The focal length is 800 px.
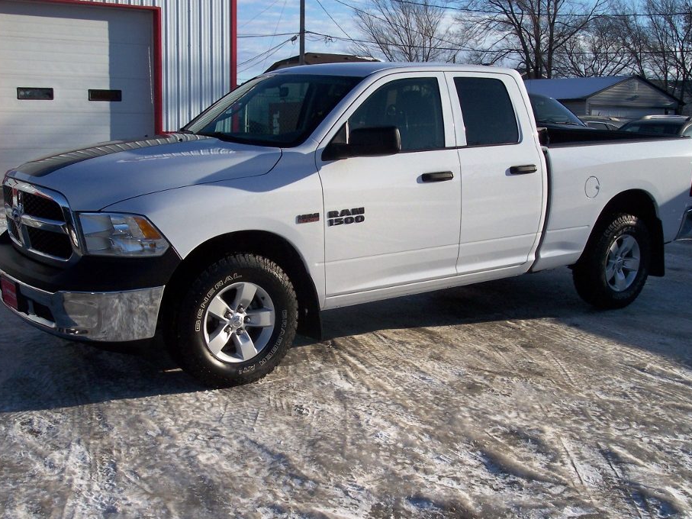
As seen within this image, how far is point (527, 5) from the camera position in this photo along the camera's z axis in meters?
53.3

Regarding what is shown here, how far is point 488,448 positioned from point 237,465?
127cm

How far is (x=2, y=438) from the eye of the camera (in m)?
4.06

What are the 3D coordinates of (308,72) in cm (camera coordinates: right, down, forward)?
(-27, -133, 573)

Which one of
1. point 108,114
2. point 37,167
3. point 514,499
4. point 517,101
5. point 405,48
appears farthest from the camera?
point 405,48

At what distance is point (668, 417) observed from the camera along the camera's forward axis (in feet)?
15.1

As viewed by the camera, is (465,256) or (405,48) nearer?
(465,256)

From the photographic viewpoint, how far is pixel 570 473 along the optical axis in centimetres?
386

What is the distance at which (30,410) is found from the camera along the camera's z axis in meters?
4.42

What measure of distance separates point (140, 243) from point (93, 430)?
1.00m

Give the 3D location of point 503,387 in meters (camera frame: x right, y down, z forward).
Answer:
(0.97, 0.79, 4.95)

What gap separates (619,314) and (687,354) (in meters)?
1.06

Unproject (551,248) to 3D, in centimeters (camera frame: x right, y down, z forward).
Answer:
(159, -9, 623)

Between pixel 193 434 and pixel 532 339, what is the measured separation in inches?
113

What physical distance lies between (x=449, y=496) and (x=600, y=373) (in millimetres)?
2065

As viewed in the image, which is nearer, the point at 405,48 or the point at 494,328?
the point at 494,328

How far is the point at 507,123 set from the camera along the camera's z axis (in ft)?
19.5

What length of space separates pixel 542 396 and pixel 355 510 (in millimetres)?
1788

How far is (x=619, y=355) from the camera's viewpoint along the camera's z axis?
5663 millimetres

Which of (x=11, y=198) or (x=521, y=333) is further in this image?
(x=521, y=333)

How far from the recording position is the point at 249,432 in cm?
420

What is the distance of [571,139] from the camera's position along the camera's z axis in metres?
7.72

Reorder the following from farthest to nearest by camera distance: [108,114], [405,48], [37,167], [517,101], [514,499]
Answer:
1. [405,48]
2. [108,114]
3. [517,101]
4. [37,167]
5. [514,499]
